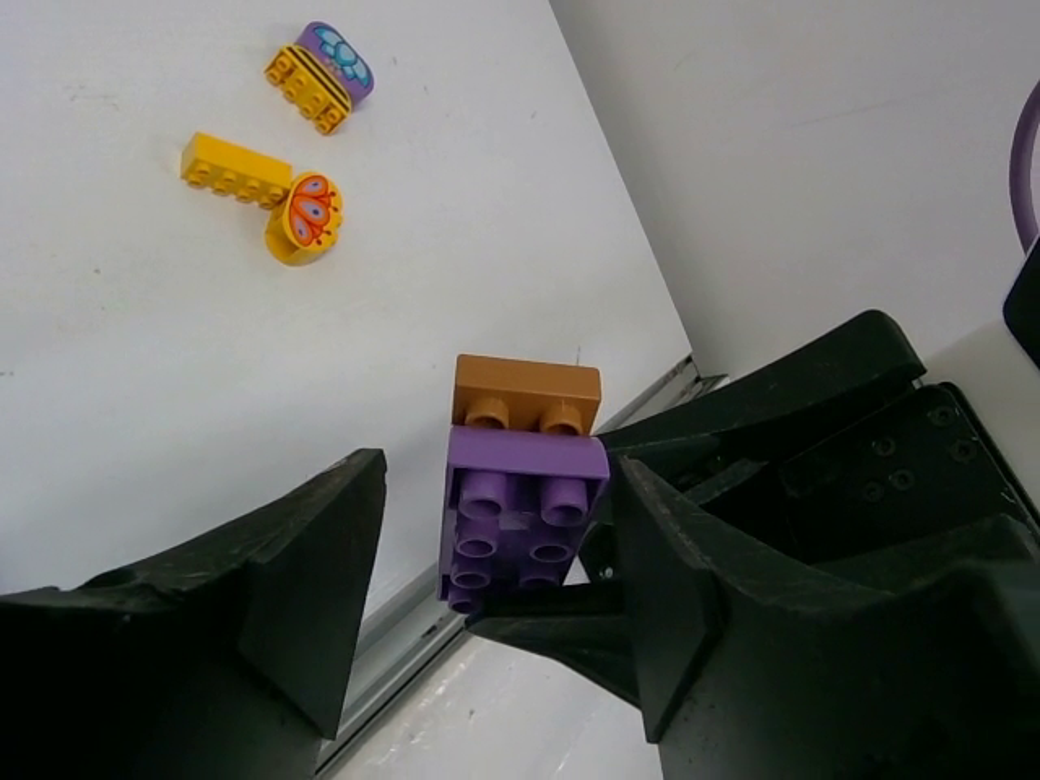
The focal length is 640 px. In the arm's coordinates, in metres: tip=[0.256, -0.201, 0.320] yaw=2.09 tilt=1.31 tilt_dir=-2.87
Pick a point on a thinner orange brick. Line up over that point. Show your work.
Thinner orange brick: at (525, 390)
Spot straight below the gripper: (494, 467)
Gap right in the image ≈ -0.006 m (measured parallel to the ground, though from here the point appears right of the landing spot)
Gap up in the image ≈ 0.013 m
Image right, in the arm's axes = (cos(yaw), sin(yaw)) = (cos(2.09), sin(2.09)) = (-0.496, 0.868)
Image up, in the arm's axes = (-sin(yaw), cos(yaw)) = (-0.868, -0.496)
Move = gap right × image right + gap up × image up = -0.006 × (-0.496, 0.868) + 0.013 × (-0.868, -0.496) = (-0.008, -0.012) m
Target = tip + move = (0.256, -0.201) + (-0.008, -0.012) = (0.248, -0.213) m
Distance to move = √((-0.008)² + (-0.012)²) = 0.014 m
Lined up to begin with (within 0.02 m)? 0.014 < 0.02, so yes
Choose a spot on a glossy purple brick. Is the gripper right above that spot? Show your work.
Glossy purple brick: at (524, 488)
Spot straight below the gripper: (494, 467)
Gap right in the image ≈ -0.005 m (measured parallel to the ground, though from here the point appears right of the landing spot)
Gap up in the image ≈ -0.007 m
Image right, in the arm's axes = (cos(yaw), sin(yaw)) = (cos(2.09), sin(2.09)) = (-0.496, 0.868)
Image up, in the arm's axes = (-sin(yaw), cos(yaw)) = (-0.868, -0.496)
Move = gap right × image right + gap up × image up = -0.005 × (-0.496, 0.868) + (-0.007) × (-0.868, -0.496) = (0.009, -0.001) m
Target = tip + move = (0.256, -0.201) + (0.009, -0.001) = (0.265, -0.202) m
Distance to move = √(0.009² + (-0.001)²) = 0.009 m
Lined up (within 0.02 m)? 0.009 < 0.02, so yes
